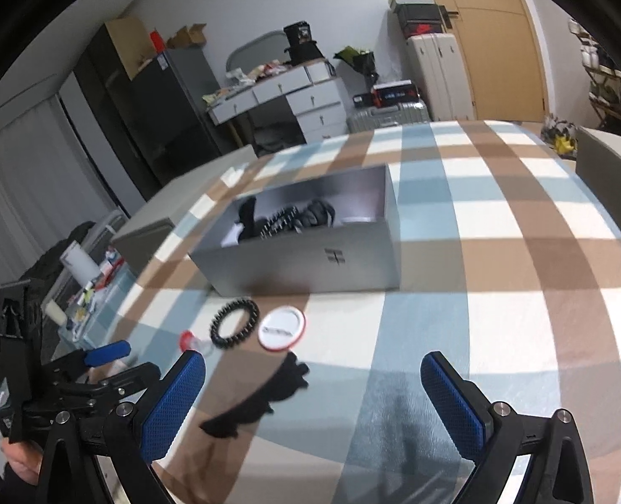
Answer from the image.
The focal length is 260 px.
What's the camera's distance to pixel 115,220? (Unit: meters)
1.421 m from the camera.

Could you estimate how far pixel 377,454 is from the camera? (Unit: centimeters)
Roughly 10.5 cm.

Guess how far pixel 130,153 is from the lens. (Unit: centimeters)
Estimated at 208.2 cm.

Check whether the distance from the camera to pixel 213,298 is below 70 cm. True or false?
True.

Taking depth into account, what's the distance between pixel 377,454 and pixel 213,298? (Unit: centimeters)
Looks like 22.6 cm.

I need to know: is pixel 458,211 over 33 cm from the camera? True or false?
False.

